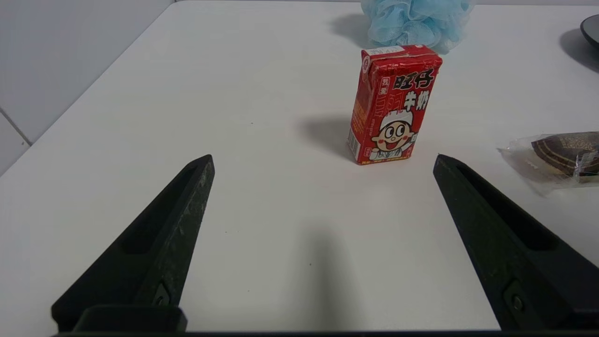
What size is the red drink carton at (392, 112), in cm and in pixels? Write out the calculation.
True span: about 8.7 cm
Edges: (385, 161), (403, 46)
Apparent span = sqrt((403 - 385)^2 + (161 - 46)^2) = 116 px
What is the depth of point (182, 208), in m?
0.088
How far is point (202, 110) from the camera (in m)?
0.304
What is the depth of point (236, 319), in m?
0.168
